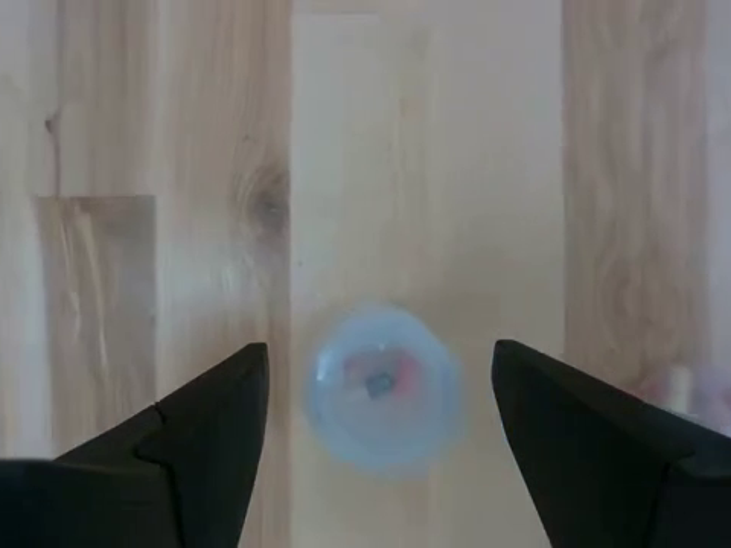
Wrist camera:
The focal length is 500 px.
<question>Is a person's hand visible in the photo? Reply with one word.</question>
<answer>No</answer>
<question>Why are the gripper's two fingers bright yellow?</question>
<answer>The gripper's fingers aren't yellow; they're black.</answer>
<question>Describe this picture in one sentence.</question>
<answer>Two dark gripper fingers reach over a wooden surface towards a round, translucent object with red and dark patches in it, while another blurry pinkish object sits partly hidden at the right.</answer>
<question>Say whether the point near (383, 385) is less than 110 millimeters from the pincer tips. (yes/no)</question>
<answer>yes</answer>
